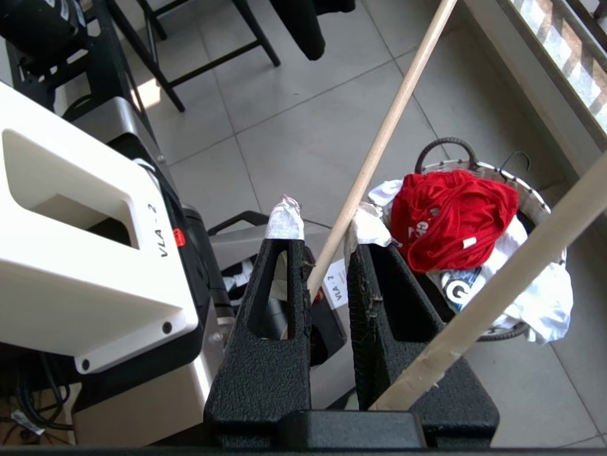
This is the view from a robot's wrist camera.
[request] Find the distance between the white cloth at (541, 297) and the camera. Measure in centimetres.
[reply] about 79.5 centimetres
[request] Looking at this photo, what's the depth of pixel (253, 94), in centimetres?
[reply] about 159.4 centimetres
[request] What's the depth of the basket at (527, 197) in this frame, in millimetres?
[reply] about 895 millimetres
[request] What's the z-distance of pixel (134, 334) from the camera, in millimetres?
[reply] about 397 millimetres
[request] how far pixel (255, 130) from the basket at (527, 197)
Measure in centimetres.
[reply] about 97.5 centimetres
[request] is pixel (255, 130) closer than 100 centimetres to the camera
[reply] no
